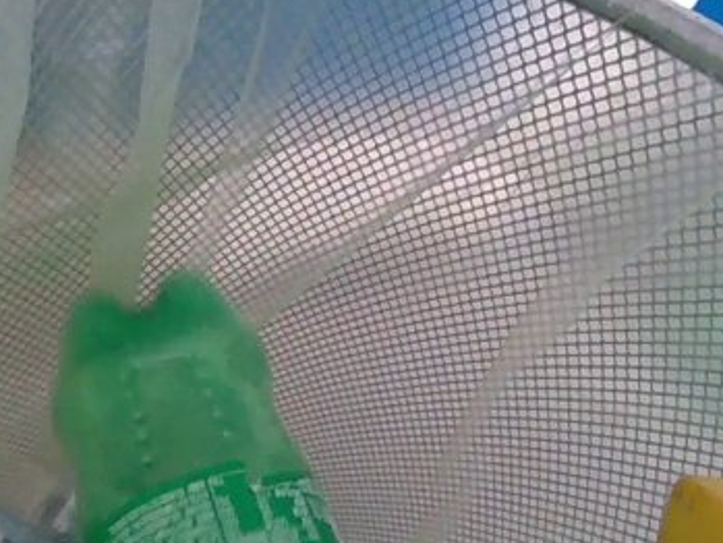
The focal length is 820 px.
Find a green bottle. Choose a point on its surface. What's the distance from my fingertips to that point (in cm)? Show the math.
Where the fingertips would meet: pixel (288, 524), depth ≈ 9.4 cm
Green bottle: pixel (201, 533), depth ≈ 17.2 cm
Forward = object depth - fingertip depth = 17.2 - 9.4 = 7.8 cm
Right of the fingertips ≈ -1.7 cm
Down from the fingertips ≈ 3.1 cm
Distance = √(forward² + right² + down²) = √(7.8² + (-1.7)² + 3.1²) = 8.6 cm
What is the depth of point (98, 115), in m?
0.18
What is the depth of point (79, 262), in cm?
21.7
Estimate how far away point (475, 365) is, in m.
0.22
